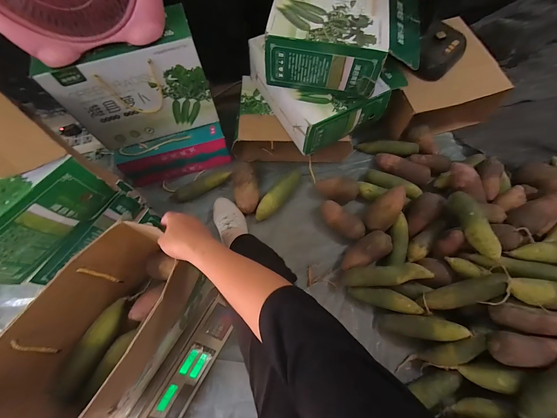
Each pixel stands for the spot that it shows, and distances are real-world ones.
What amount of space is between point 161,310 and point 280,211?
1.659 feet

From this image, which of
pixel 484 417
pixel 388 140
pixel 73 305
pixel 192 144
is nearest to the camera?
pixel 73 305

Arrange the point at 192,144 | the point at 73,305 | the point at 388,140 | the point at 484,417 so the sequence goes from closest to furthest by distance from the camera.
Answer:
1. the point at 73,305
2. the point at 484,417
3. the point at 192,144
4. the point at 388,140

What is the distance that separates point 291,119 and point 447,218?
547 millimetres

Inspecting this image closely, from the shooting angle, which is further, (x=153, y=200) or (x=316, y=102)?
(x=153, y=200)

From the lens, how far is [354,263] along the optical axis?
28.42 inches

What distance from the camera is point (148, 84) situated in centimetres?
65.3

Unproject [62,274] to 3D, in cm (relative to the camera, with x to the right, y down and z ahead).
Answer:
(-36.1, 10.9, 43.0)

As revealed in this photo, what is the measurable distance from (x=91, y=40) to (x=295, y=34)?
0.44 metres

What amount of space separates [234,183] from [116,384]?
0.57m

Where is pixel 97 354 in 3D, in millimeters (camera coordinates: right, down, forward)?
(-372, 299, 528)

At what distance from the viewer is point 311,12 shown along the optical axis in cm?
58.6

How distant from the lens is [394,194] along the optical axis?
0.76 m

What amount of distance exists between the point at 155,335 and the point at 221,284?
20.4 centimetres

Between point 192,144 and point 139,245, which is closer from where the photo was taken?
point 139,245

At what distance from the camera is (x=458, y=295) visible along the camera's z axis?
626 millimetres

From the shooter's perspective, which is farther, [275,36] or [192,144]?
[192,144]

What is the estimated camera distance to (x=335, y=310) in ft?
2.50

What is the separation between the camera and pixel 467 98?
878 millimetres

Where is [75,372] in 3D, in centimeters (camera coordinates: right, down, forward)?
(-40.0, 32.1, 50.6)

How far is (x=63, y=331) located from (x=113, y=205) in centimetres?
26.7

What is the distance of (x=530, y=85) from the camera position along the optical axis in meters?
1.09

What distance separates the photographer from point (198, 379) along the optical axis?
655mm
